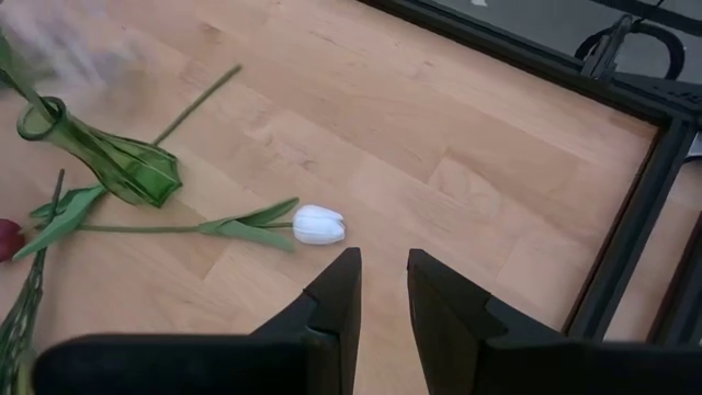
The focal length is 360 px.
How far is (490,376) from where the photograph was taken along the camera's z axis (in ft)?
0.18

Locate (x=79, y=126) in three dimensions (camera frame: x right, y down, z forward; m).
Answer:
(-0.207, -0.056, 0.264)

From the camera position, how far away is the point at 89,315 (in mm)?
331

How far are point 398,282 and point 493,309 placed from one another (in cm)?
24.7

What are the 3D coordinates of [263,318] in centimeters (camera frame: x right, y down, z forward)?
(-7.9, 10.5, 31.2)

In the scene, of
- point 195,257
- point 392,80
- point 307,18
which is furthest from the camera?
point 307,18

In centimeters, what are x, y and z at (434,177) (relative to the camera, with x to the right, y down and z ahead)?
(7.7, -2.2, 33.4)

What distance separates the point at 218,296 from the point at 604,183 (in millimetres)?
363

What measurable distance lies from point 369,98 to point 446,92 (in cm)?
8.0

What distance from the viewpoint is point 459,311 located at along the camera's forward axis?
2.65 inches

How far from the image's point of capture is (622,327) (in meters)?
0.27

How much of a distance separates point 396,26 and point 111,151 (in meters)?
0.31

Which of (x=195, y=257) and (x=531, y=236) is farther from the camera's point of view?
(x=195, y=257)

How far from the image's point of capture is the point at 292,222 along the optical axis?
1.096 ft

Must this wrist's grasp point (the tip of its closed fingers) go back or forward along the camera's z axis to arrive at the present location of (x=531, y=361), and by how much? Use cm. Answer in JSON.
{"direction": "back", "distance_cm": 6.4}

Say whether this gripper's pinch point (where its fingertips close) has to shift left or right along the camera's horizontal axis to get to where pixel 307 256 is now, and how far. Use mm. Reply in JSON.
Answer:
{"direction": "left", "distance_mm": 52}

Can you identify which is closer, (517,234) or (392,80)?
(517,234)

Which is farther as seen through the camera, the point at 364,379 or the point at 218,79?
the point at 218,79

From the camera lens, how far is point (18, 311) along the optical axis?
0.32 m

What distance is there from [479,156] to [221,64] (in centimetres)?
30.4

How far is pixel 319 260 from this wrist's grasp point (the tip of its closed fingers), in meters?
0.22

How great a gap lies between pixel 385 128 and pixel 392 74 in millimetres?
65

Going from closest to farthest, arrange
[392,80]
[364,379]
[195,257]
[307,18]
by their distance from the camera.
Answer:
[364,379]
[195,257]
[392,80]
[307,18]

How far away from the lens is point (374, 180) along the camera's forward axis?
1.114 feet

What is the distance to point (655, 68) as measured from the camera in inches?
13.52

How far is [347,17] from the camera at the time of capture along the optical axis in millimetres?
404

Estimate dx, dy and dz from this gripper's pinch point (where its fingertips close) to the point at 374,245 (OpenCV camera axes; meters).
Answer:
(0.009, 0.022, 0.211)
